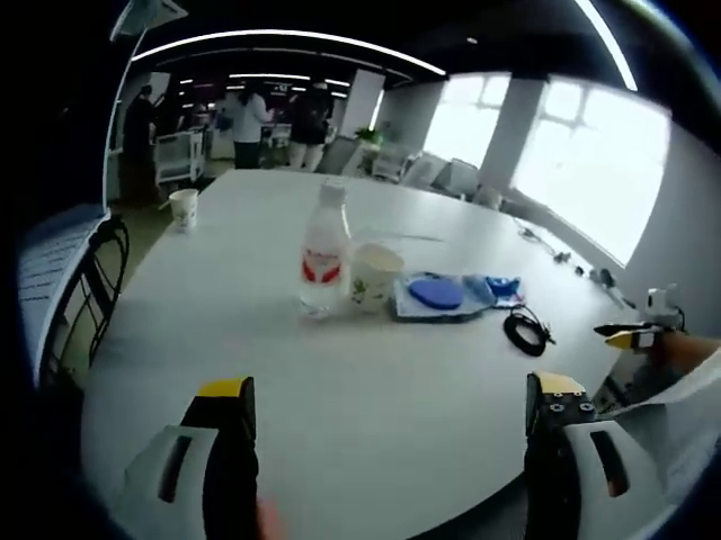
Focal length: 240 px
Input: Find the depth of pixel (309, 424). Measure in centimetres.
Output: 19.3 cm
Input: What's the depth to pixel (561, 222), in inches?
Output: 77.0 in
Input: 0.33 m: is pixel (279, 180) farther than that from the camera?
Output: yes
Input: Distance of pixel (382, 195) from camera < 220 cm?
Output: yes
